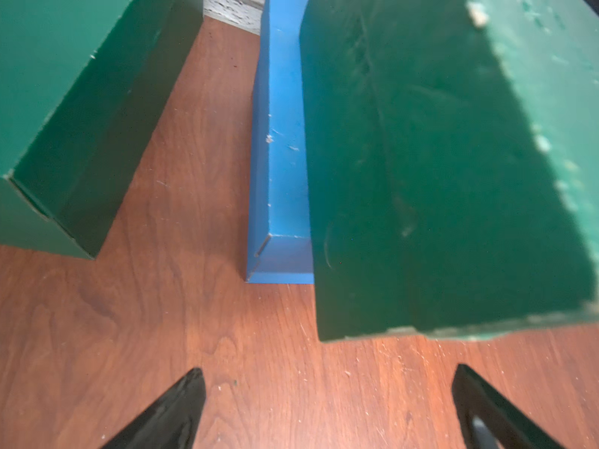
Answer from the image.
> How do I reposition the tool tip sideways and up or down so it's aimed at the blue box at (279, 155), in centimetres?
left: 3.6 centimeters, then up: 5.3 centimeters
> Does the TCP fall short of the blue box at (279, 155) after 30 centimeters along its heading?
no
